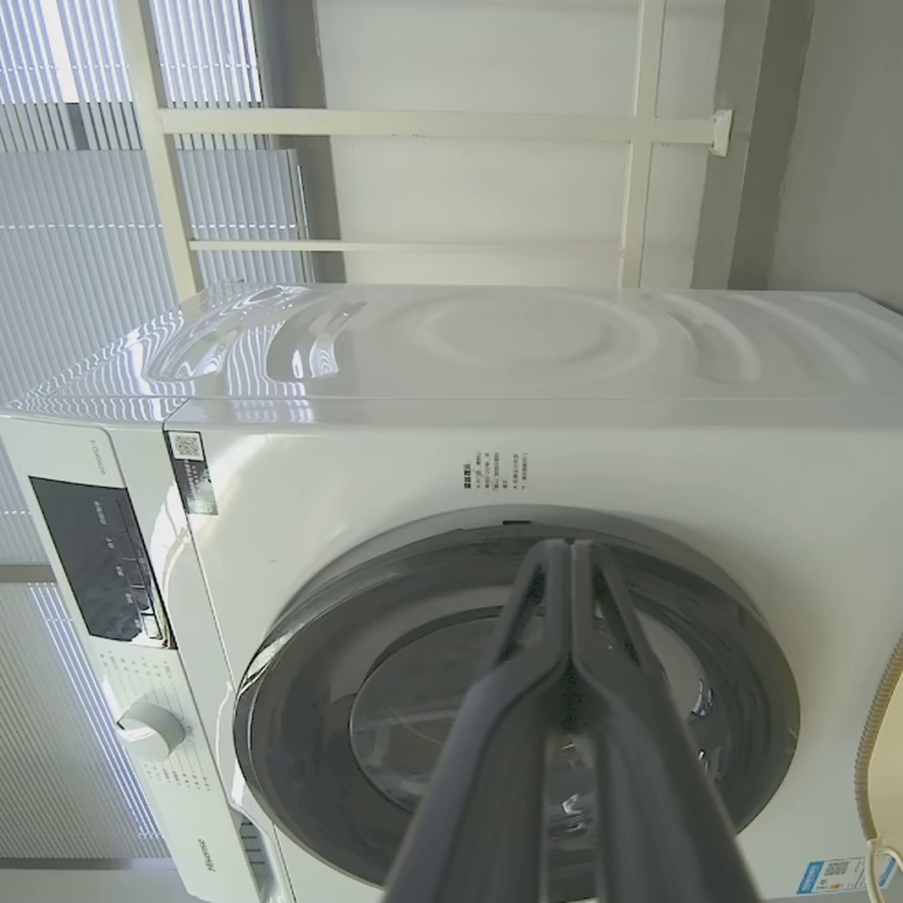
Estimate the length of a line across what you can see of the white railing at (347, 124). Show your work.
Real size ≈ 89.3 cm
Edge pixels: (138, 129), (731, 116)
Size in the image = √((731 − 138)² + (129 − 116)²) = 593 px
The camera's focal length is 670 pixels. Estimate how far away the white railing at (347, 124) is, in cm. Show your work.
Depth = focal length × real size / size in the image = 670 × 89.3 / 593 = 100.9 cm
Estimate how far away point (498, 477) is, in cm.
46.3
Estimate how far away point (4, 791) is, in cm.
159.6
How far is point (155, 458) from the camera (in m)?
0.449
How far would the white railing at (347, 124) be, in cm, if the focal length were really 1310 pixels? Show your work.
Depth = focal length × real size / size in the image = 1310 × 89.3 / 593 = 197.3 cm
